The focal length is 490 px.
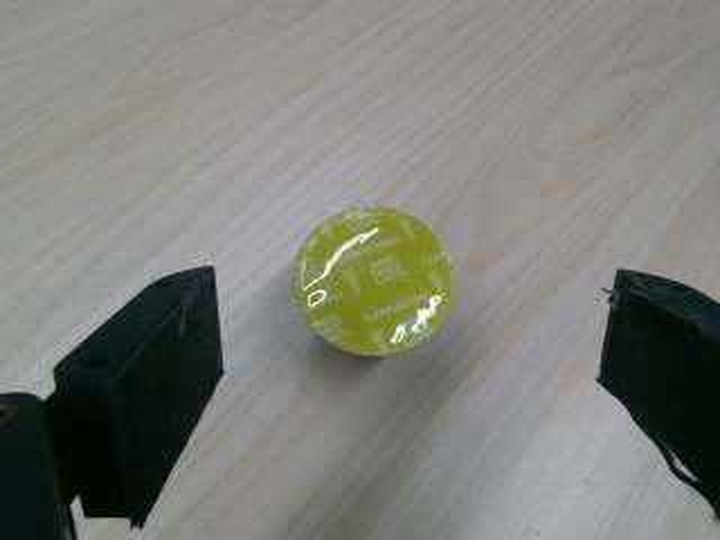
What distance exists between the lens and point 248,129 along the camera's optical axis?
0.238 meters

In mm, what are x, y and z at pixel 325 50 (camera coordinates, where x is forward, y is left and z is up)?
(269, 19, 121)

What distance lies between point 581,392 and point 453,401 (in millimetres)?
50

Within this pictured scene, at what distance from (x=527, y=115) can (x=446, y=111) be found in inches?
1.69

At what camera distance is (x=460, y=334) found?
0.192 m

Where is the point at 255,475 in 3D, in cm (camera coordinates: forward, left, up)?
(16.4, 3.5, -6.9)

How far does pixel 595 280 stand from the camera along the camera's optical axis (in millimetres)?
208

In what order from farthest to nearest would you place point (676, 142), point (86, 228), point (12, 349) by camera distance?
point (676, 142)
point (86, 228)
point (12, 349)

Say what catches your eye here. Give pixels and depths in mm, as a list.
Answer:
- coffee capsule (372, 280): 159 mm

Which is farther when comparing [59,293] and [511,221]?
[511,221]

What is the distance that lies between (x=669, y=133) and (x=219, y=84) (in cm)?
23.8

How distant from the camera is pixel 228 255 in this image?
0.204 m

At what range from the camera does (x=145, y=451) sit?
72 millimetres

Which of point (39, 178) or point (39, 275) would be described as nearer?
point (39, 275)

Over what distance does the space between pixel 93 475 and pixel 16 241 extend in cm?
17.4

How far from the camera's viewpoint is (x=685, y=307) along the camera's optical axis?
0.259 ft

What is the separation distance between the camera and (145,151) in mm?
228

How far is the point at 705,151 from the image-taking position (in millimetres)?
249
